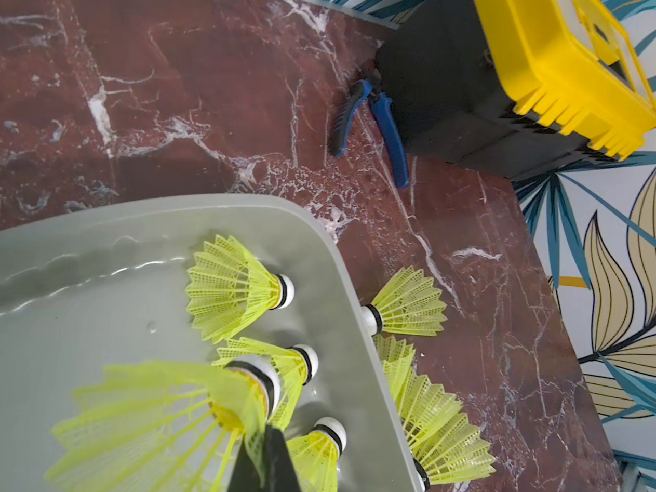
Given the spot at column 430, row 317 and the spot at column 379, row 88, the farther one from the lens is the spot at column 379, row 88.
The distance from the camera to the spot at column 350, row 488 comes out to 28.0 centimetres.
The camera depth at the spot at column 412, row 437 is 30.9 centimetres.
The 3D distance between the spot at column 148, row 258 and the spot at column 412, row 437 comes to 25.2 centimetres.
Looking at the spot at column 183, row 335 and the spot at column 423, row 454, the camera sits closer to the spot at column 183, row 335.
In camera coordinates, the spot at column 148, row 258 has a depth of 21.4 centimetres.
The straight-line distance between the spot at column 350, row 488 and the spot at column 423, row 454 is 7.6 centimetres.
